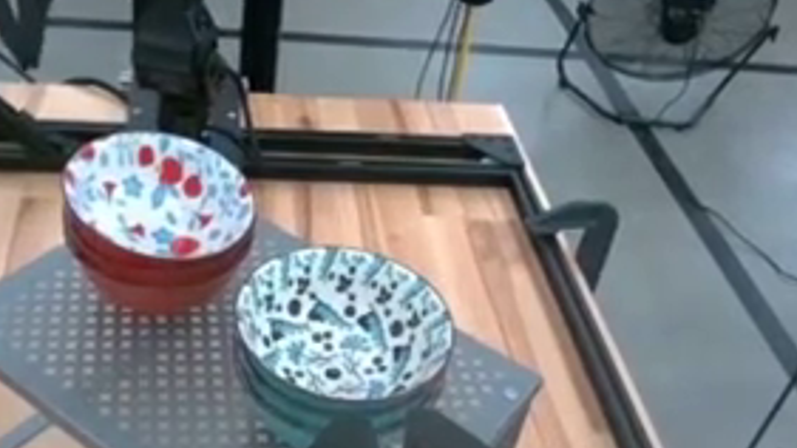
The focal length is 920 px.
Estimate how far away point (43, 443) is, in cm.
69.2
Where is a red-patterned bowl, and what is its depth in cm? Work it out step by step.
Pixel: (154, 188)
Edges: (66, 197), (251, 197)
Apparent size = 251 - 66 = 185 px
Real size ≈ 11.4 cm
Depth = focal length × real size / apparent size = 920 × 11.4 / 185 = 56.7 cm
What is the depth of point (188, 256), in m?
0.545
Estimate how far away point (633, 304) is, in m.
2.204
